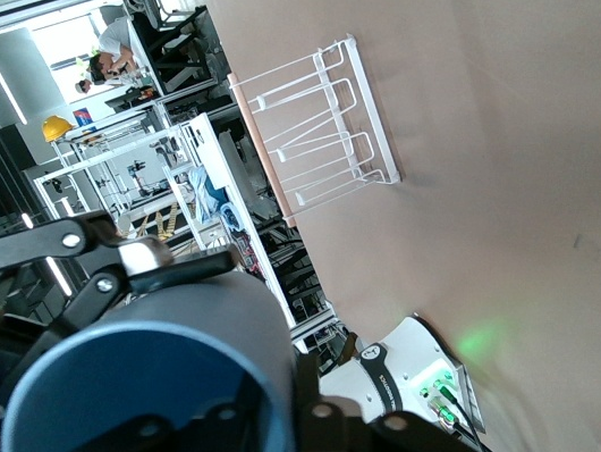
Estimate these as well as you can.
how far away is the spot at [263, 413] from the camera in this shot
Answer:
approx. 13.7 cm
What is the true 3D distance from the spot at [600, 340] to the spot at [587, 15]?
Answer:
approx. 32.5 cm
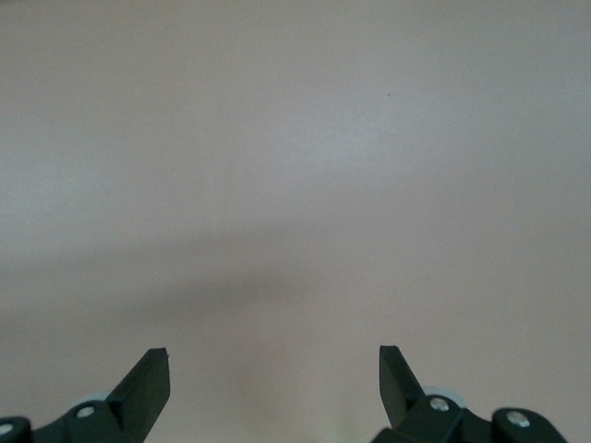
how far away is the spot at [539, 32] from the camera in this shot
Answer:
approx. 59.5 cm
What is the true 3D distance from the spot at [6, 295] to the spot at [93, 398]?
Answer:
approx. 25.5 cm
